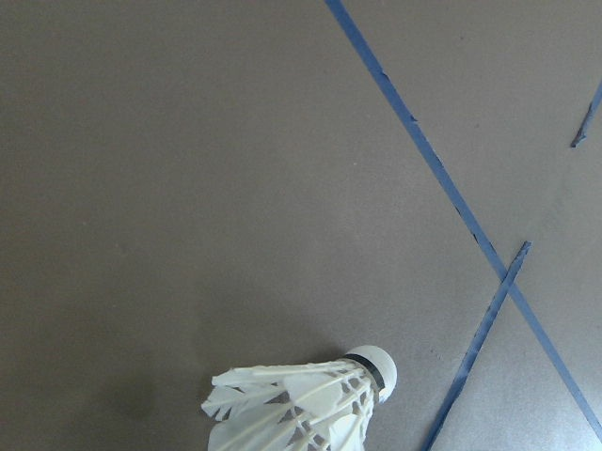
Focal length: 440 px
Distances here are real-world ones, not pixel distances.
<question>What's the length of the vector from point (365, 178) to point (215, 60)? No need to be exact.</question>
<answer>~102 millimetres.</answer>
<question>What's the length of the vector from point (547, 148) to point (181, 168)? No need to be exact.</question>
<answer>~310 millimetres.</answer>
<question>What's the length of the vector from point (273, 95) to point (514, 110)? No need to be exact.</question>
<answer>~214 millimetres.</answer>
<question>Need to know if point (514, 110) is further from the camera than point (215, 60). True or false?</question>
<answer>True.</answer>
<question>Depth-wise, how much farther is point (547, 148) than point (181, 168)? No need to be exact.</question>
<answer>~173 millimetres.</answer>
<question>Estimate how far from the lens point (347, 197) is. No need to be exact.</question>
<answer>~242 millimetres.</answer>
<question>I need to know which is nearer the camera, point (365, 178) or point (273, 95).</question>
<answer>Point (273, 95).</answer>
